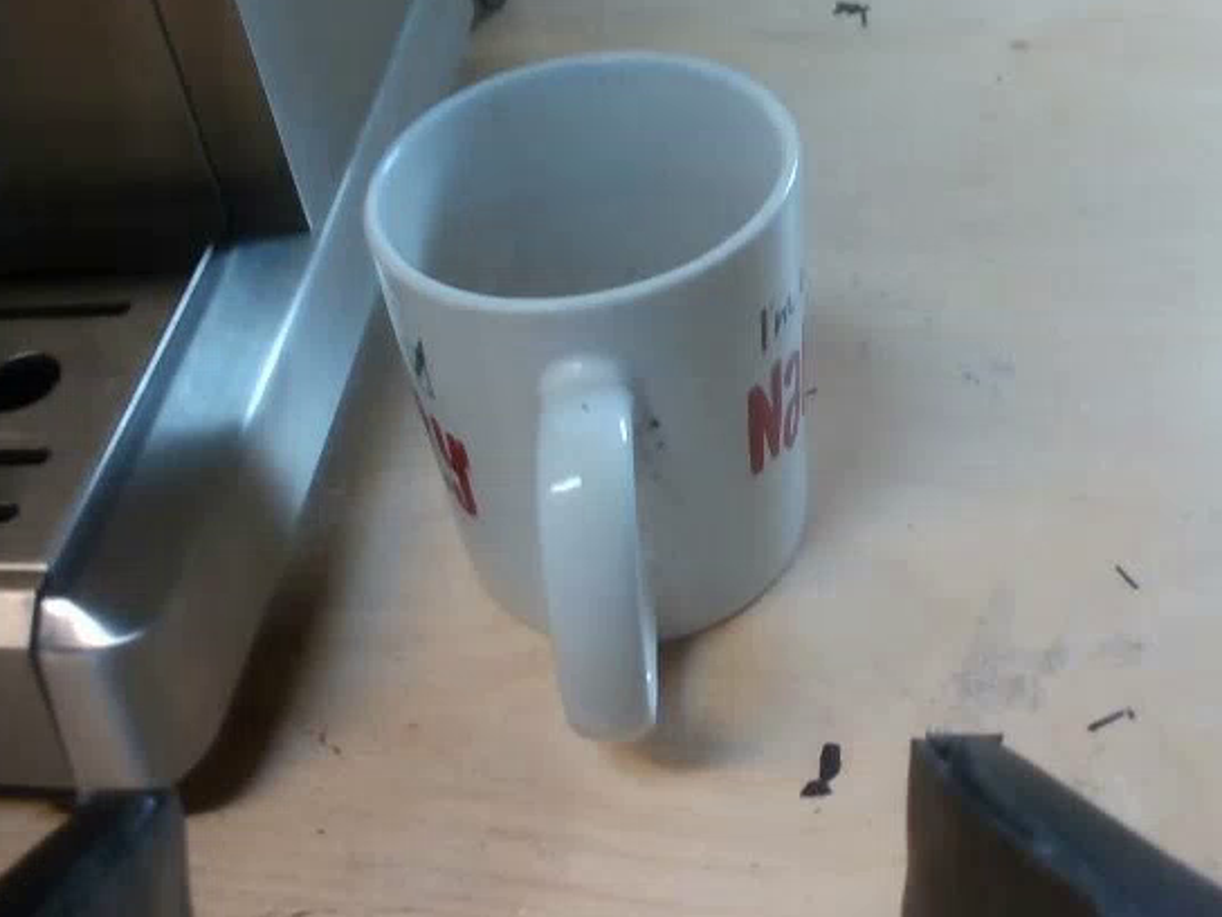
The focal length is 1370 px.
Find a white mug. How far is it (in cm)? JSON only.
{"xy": [585, 223], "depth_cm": 29.8}
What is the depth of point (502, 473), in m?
0.265
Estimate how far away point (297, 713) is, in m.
0.300
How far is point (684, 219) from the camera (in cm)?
29.0
